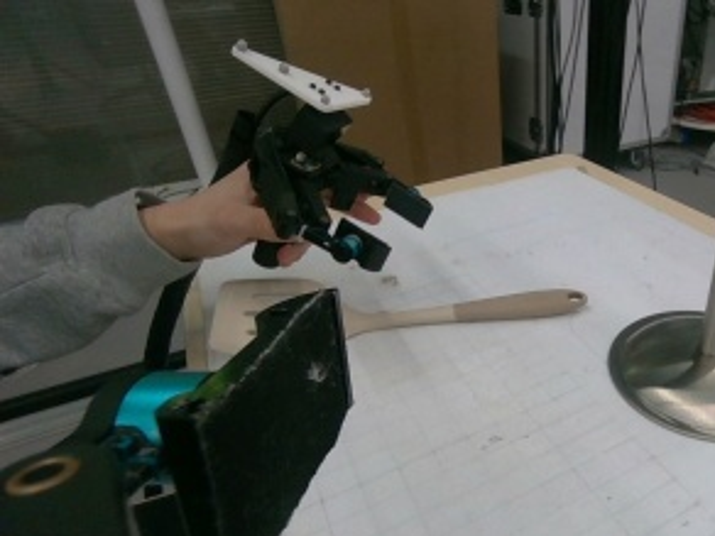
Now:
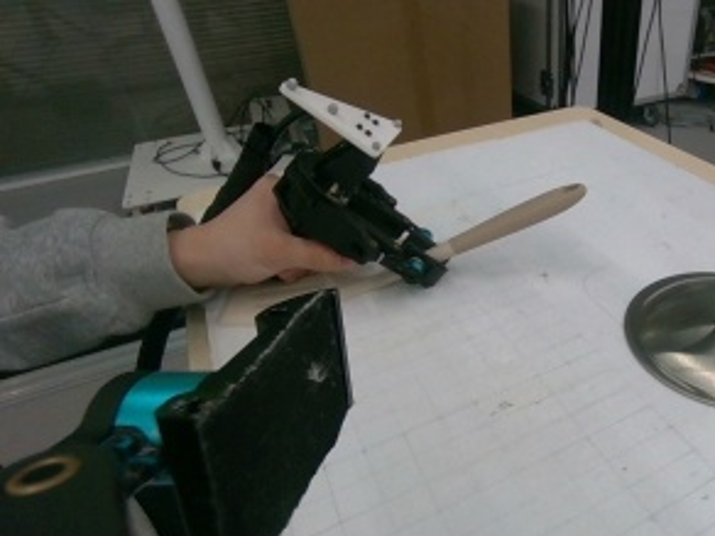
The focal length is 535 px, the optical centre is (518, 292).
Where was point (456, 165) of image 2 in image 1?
[448, 211]
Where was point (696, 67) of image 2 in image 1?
[679, 113]
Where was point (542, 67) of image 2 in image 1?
[531, 114]
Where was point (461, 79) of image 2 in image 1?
[453, 126]
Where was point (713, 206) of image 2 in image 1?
[692, 248]
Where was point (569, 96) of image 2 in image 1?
[557, 142]
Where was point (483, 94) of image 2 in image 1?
[474, 142]
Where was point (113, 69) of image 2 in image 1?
[114, 119]
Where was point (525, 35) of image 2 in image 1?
[514, 85]
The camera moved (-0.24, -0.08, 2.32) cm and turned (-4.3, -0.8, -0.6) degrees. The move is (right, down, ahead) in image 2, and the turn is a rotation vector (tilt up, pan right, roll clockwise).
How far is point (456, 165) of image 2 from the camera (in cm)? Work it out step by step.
Match in image 1: (448, 211)
Lens distortion: small
Corrected for the turn = (448, 211) rotated by (4.3, 0.8, 0.6) degrees = (456, 169)
Parallax in y = 169 − 165 = 4 px, too small to triangulate
Depth by eye ≈ 64.3 cm
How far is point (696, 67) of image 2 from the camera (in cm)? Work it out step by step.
Match in image 1: (679, 113)
Lens distortion: small
Corrected for the turn = (679, 113) rotated by (4.3, 0.8, 0.6) degrees = (694, 68)
Parallax in x = 694 − 696 = -2 px, too small to triangulate
Depth by eye ≈ 293.7 cm
